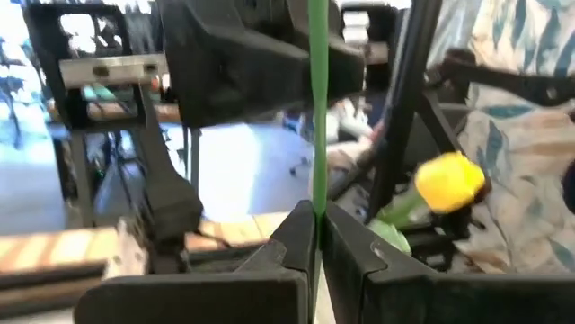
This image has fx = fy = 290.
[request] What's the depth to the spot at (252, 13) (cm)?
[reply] 12.3 cm
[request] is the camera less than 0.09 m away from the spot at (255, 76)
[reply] no
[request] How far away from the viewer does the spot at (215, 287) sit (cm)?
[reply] 3.5 cm
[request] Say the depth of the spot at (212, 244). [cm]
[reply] 53.7 cm
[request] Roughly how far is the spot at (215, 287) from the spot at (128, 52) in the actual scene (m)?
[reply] 0.145 m
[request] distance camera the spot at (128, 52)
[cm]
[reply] 14.1 cm
